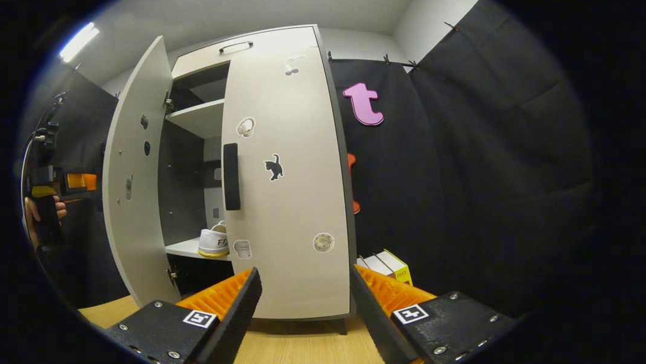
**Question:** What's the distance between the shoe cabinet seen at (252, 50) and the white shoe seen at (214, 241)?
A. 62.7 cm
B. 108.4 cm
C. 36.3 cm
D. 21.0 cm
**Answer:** A

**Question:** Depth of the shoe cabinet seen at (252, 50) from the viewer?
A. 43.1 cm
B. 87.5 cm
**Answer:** A

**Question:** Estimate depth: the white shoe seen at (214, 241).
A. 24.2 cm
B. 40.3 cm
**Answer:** B

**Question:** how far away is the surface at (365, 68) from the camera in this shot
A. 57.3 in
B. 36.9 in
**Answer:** B

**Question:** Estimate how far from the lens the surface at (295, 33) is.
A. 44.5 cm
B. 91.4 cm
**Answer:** A

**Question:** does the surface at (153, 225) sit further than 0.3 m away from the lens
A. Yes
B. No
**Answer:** A

